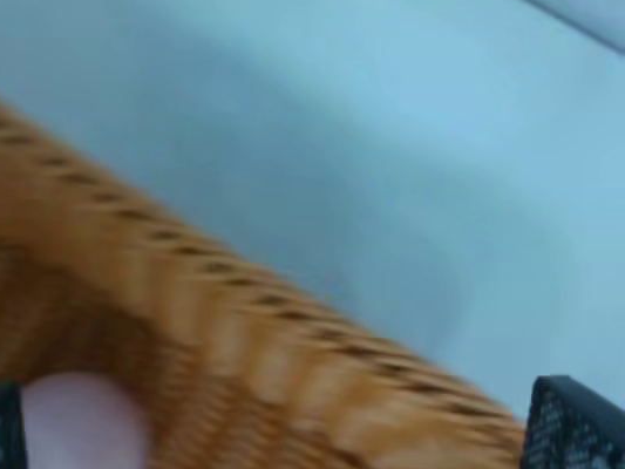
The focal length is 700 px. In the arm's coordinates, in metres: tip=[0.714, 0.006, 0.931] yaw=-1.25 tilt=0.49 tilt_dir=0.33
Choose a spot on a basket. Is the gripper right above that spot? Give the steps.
Basket: at (24, 266)
Going straight down, the gripper lands at: (261, 360)
Gap right in the picture ≈ -0.107 m
Gap up in the picture ≈ 0.044 m
Picture right, in the arm's axes = (cos(yaw), sin(yaw)) = (cos(-1.25), sin(-1.25)) = (0.315, -0.949)
Picture up, in the arm's axes = (-sin(yaw), cos(yaw)) = (0.949, 0.315)
Move = gap right * picture right + gap up * picture up = -0.107 * (0.315, -0.949) + 0.044 * (0.949, 0.315) = (0.008, 0.115) m
Goal = tip + move = (0.714, 0.006) + (0.008, 0.115) = (0.722, 0.121) m
Distance to move = sqrt(0.008^2 + 0.115^2) = 0.115 m
Lined up (within 0.02 m)? 0.115 >= 0.02, so no
